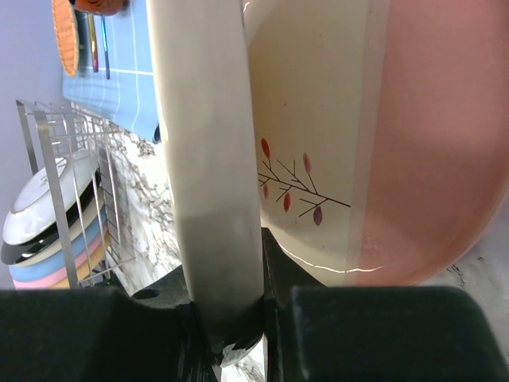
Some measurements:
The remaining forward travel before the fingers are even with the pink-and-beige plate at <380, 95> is 5.1 centimeters.
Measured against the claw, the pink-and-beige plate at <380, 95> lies right.
